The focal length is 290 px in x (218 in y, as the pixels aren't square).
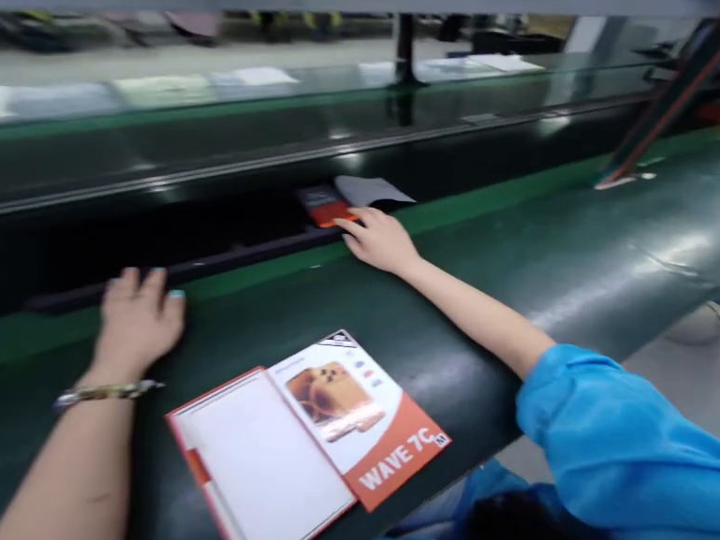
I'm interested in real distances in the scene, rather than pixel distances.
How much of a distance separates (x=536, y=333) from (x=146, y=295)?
489 mm

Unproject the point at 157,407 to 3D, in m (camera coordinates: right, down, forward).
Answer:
(-0.218, 0.205, 0.388)

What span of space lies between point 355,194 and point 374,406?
471 millimetres

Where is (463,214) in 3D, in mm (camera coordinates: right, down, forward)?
(198, -142, 531)

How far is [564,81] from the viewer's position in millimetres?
3399

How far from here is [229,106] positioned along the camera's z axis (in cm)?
108.4

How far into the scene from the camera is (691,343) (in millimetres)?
989

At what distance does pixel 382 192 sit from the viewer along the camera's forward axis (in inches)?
23.02

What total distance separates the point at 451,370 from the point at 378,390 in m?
0.101

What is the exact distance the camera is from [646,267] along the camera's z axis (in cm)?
40.8

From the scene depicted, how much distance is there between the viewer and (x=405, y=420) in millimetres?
274

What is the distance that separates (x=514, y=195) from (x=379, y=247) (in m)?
0.357

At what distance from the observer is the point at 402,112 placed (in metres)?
1.120

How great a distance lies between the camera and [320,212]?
1.844ft

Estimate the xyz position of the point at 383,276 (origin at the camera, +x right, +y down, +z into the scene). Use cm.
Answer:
(3.9, 1.3, 44.4)

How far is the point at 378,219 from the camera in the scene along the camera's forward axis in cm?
45.6
